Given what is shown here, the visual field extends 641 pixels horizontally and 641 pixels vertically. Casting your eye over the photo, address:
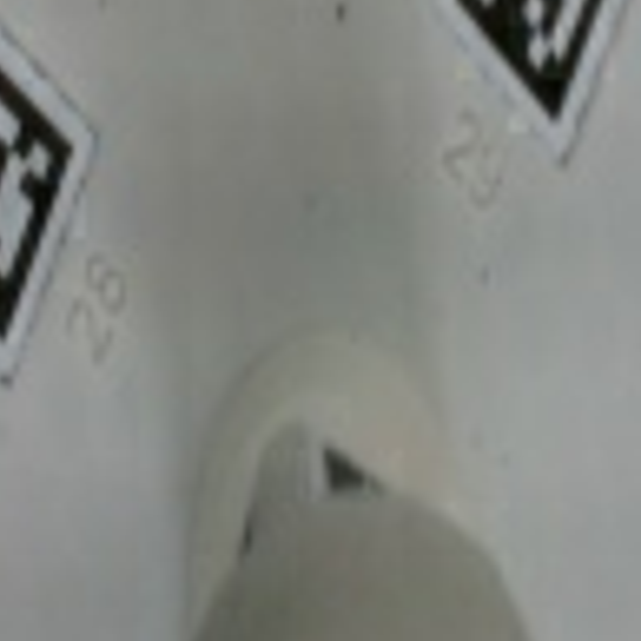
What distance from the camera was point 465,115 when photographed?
0.165 metres

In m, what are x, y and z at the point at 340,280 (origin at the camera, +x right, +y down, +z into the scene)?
(0.003, -0.004, 0.166)

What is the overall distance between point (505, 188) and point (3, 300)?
0.079 m

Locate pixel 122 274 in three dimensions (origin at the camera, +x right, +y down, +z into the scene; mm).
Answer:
(-31, -4, 164)

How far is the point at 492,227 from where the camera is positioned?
0.547ft

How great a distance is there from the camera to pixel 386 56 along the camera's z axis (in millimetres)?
164

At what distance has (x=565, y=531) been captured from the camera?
171 millimetres

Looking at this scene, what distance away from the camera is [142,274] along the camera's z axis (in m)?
0.164

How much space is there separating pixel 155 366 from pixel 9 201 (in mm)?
26

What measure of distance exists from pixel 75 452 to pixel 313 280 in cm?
4.0

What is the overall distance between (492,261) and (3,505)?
3.16 inches

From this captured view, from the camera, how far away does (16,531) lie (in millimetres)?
166

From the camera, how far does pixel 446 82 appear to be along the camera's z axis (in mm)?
165

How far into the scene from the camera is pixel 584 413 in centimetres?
17.0

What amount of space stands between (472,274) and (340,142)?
0.081ft

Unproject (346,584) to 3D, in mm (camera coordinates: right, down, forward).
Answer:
(2, 12, 87)

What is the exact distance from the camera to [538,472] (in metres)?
0.170
